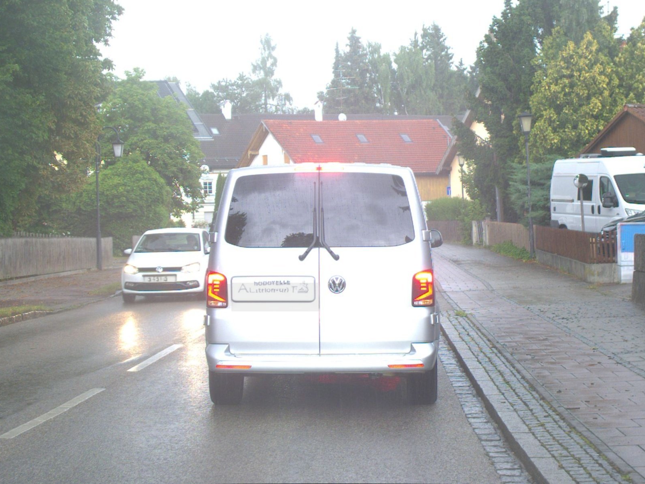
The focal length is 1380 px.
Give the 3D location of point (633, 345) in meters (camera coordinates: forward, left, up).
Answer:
(14.95, -3.36, -1.11)

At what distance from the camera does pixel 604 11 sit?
43048 millimetres

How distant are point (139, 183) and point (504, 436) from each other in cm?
5078

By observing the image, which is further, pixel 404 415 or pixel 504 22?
pixel 504 22

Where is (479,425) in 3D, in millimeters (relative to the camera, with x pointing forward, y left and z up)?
(10265, -1162, -1352)

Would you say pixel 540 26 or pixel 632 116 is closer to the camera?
pixel 632 116

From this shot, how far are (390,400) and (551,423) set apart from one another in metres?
1.27

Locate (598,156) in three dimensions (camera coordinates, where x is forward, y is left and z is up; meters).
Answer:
(36.04, -7.22, 2.21)

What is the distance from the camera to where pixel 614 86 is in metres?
41.6

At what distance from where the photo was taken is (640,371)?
12521 mm

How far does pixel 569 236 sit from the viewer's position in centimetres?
3409

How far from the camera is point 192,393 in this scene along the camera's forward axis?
10.4 metres

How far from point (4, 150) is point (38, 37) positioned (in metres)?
2.60

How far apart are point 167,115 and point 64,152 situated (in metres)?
33.0

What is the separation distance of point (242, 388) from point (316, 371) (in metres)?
0.57

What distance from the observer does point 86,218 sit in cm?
6419

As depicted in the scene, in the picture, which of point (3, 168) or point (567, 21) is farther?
point (567, 21)

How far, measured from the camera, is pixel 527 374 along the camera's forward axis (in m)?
12.5

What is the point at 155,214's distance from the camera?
6067 centimetres

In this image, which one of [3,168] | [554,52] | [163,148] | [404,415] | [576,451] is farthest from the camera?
[163,148]

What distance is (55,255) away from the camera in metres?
37.6

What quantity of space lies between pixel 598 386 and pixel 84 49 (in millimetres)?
24607

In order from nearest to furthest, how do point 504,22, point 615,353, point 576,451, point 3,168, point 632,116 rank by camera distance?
point 576,451 → point 615,353 → point 3,168 → point 632,116 → point 504,22
